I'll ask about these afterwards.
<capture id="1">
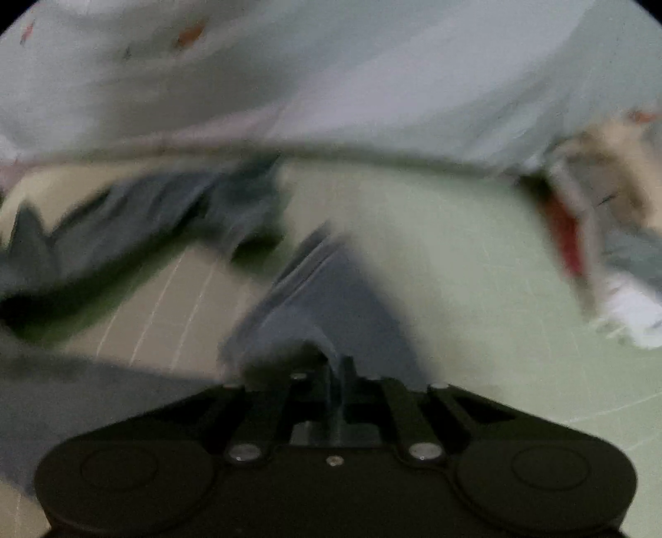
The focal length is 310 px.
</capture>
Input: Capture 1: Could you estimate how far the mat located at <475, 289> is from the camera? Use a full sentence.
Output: The z-distance from the camera to the mat located at <475, 289> is 282 mm.
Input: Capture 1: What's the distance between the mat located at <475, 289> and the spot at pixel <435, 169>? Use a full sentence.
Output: The distance separating the mat located at <475, 289> and the spot at pixel <435, 169> is roughly 281 mm.
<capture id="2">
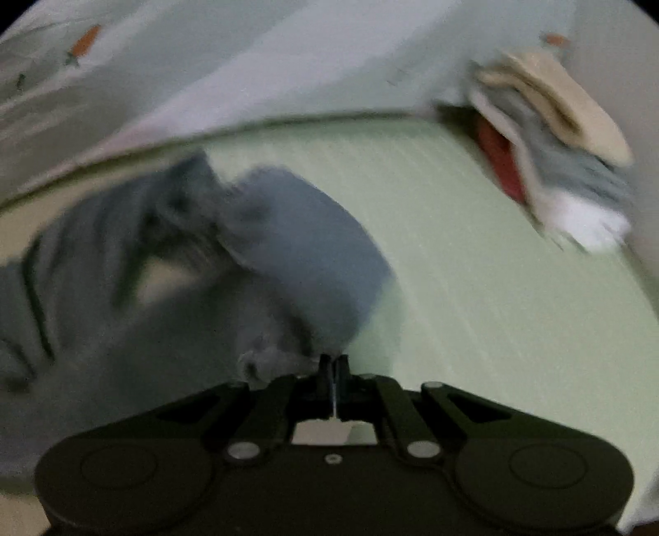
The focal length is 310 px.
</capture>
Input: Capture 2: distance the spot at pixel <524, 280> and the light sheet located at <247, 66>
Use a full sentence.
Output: The vector from the spot at pixel <524, 280> to the light sheet located at <247, 66> has a length of 426 mm.
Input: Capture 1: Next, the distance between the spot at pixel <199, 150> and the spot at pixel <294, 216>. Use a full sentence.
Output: The spot at pixel <294, 216> lies at a distance from the spot at pixel <199, 150> of about 262 mm.
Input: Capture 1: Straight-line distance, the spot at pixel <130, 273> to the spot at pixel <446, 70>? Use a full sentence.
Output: The Euclidean distance from the spot at pixel <130, 273> to the spot at pixel <446, 70> measures 451 mm.
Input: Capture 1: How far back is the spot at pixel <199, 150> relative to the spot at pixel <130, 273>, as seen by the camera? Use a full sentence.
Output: Along the viewing axis, the spot at pixel <199, 150> lies beyond the spot at pixel <130, 273> by 192 mm.
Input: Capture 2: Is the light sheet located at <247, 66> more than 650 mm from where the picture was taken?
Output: No
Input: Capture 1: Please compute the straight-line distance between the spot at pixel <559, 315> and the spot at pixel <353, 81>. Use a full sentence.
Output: Measured in 3D, the distance from the spot at pixel <559, 315> to the spot at pixel <353, 81> is 392 mm.
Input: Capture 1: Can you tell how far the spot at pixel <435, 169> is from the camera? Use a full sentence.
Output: The depth of the spot at pixel <435, 169> is 476 mm.
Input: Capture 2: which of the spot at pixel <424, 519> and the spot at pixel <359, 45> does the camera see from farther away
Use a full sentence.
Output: Between the spot at pixel <424, 519> and the spot at pixel <359, 45>, the more distant from the lens is the spot at pixel <359, 45>.
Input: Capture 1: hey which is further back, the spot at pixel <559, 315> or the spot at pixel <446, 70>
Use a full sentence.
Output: Given the spot at pixel <559, 315> and the spot at pixel <446, 70>, the farther one from the lens is the spot at pixel <446, 70>.
